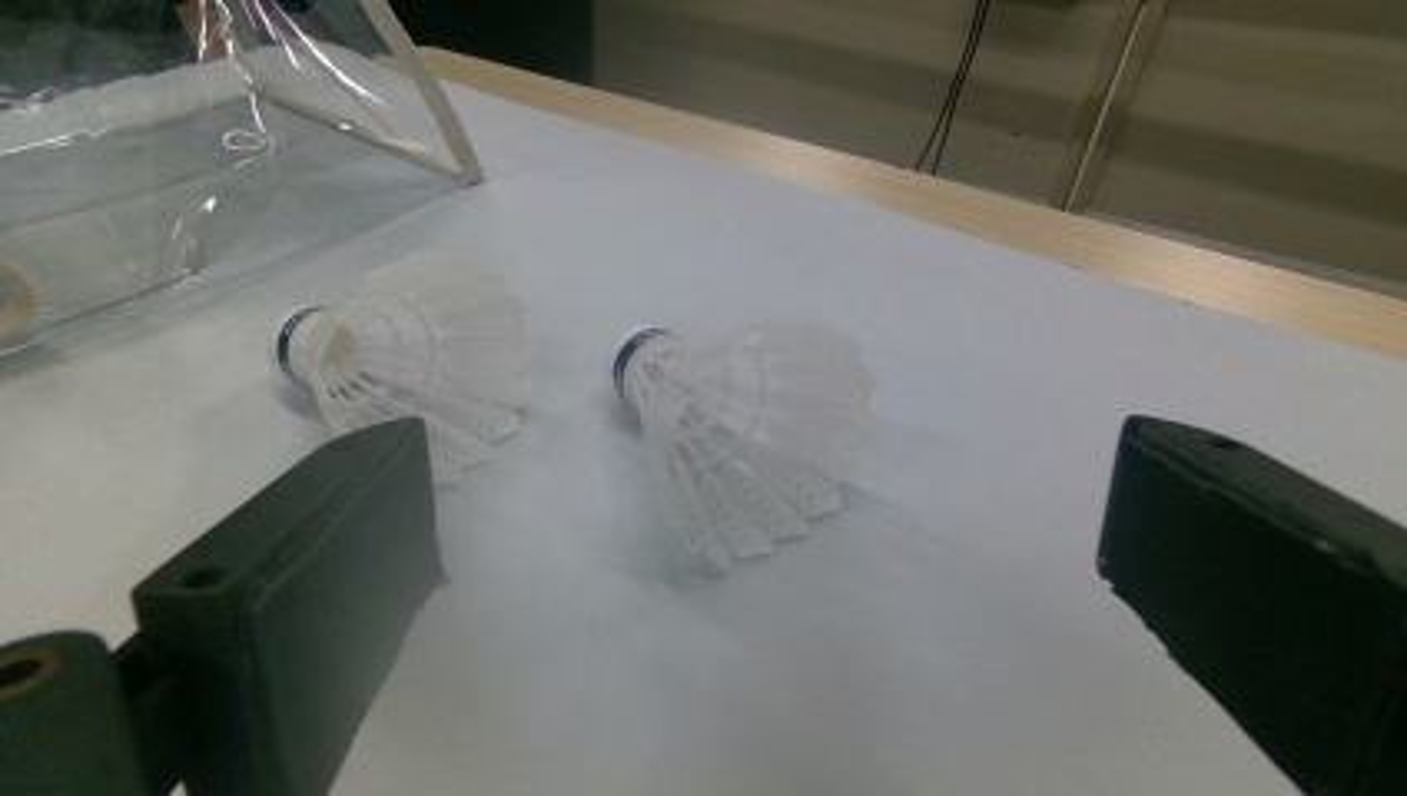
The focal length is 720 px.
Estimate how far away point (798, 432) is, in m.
0.21
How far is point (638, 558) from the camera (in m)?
0.18
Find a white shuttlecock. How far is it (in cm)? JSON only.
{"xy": [416, 349], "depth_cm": 22.7}
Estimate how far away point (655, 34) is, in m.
1.61
